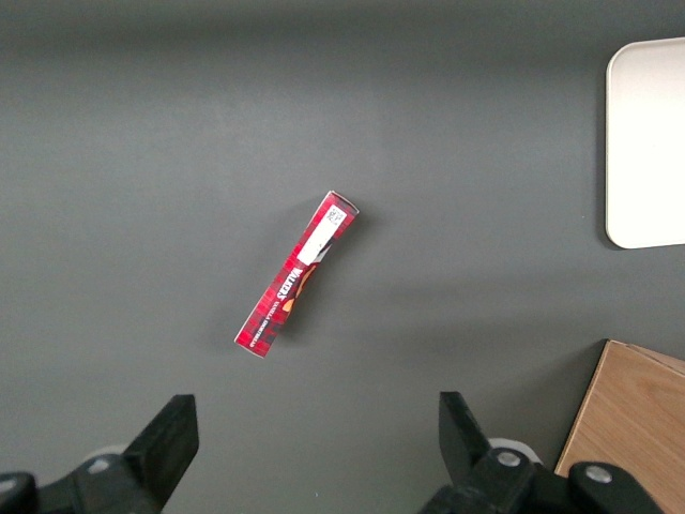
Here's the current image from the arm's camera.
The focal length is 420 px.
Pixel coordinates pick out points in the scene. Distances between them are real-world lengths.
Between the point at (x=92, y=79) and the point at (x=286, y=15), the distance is 10.4 inches.
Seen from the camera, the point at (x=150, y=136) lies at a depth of 21.5 inches.
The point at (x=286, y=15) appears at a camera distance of 20.7 inches.
